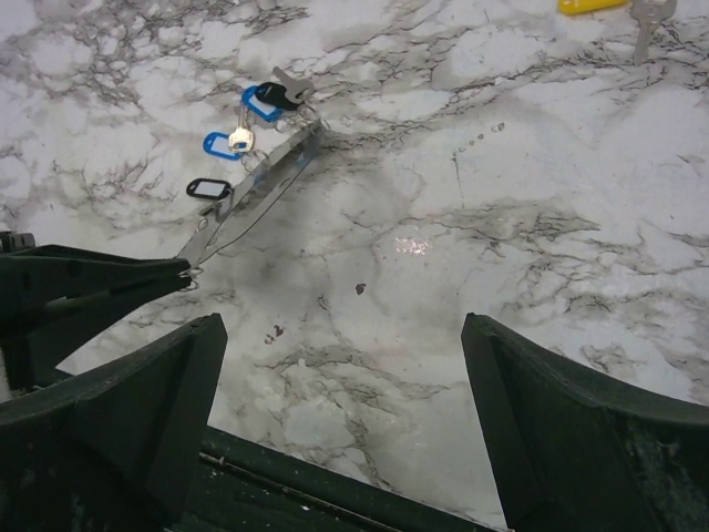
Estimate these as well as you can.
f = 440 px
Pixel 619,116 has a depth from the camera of 0.29 m.
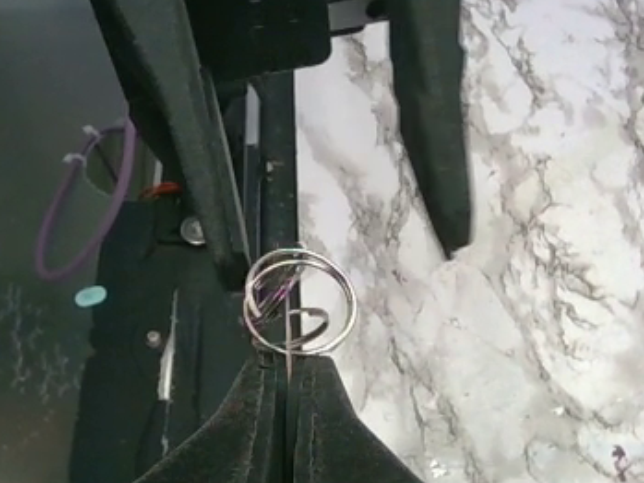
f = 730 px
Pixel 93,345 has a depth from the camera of 0.53 m.
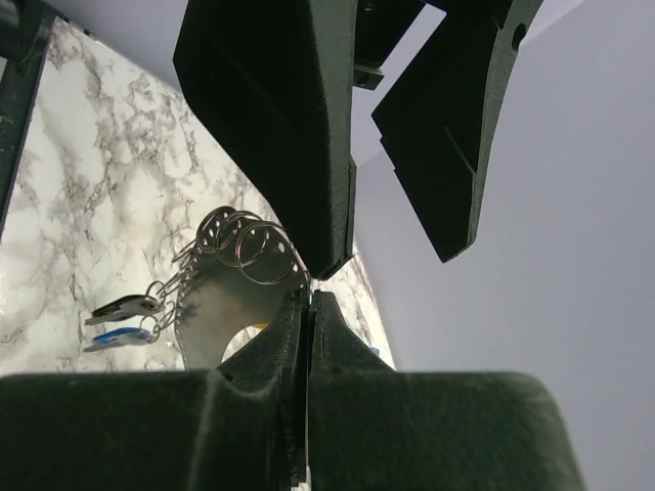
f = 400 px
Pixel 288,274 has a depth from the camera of 0.15 m.
